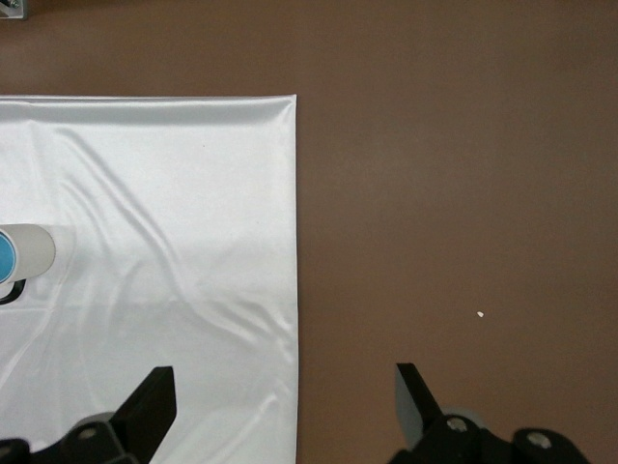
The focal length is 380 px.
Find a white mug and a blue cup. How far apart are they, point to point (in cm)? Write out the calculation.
White mug: pixel (34, 251), depth ~ 56.9 cm
Blue cup: pixel (3, 255), depth ~ 51.3 cm
Gap in the image plane ~ 0.3 cm
Depth gap = 56.9 - 51.3 = 5.6 cm
Distance = sqrt(gap in the image plane**2 + depth gap**2) = sqrt(0.3**2 + 5.6**2) = 5.6 cm
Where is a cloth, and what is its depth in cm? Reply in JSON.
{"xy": [145, 242], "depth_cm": 60.7}
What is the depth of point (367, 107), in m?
0.586
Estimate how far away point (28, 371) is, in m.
0.626
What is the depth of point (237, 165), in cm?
59.5
